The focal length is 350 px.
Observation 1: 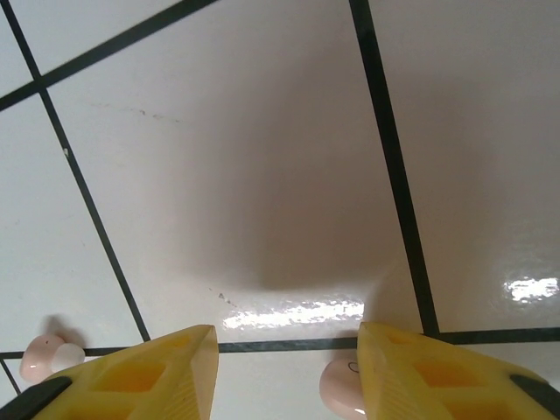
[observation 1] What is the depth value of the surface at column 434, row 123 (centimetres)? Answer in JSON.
{"answer_cm": 7.7}
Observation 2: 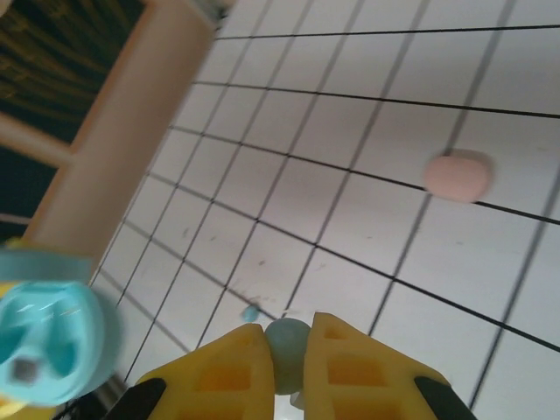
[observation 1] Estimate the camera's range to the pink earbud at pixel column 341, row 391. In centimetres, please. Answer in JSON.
{"answer_cm": 9.8}
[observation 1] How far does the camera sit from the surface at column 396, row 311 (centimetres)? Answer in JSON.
{"answer_cm": 9.3}
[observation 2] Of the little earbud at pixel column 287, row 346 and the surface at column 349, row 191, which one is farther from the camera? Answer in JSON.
{"answer": "surface at column 349, row 191"}
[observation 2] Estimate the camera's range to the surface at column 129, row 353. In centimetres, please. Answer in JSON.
{"answer_cm": 52.5}
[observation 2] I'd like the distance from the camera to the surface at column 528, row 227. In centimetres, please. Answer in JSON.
{"answer_cm": 30.4}
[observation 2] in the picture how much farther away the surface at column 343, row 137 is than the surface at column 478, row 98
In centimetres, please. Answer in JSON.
{"answer_cm": 7.7}
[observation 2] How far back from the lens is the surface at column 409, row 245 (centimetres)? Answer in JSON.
{"answer_cm": 35.5}
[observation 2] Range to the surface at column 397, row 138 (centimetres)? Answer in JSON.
{"answer_cm": 40.2}
